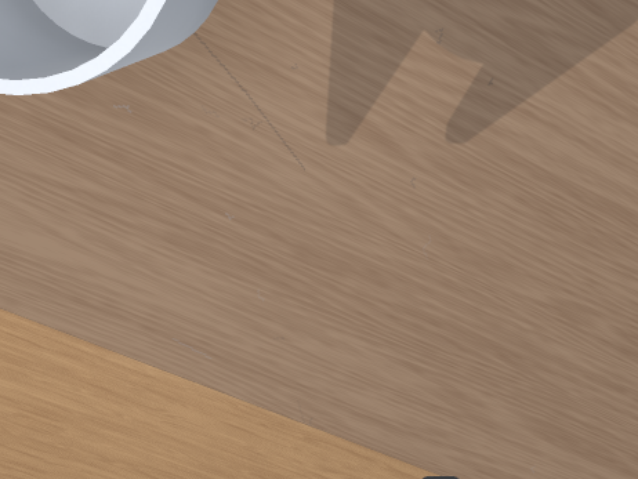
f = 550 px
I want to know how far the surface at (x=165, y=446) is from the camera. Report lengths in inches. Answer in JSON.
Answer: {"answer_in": 48.0}
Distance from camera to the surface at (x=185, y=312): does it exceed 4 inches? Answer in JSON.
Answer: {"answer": true}
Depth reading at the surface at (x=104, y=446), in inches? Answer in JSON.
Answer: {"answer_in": 47.7}
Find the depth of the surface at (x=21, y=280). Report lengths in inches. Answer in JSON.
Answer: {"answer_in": 8.7}
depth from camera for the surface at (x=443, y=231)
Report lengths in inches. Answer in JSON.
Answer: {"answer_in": 8.8}
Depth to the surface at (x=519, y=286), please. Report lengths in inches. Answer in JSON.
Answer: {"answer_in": 9.3}
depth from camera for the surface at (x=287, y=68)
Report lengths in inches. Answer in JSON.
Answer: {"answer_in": 7.7}
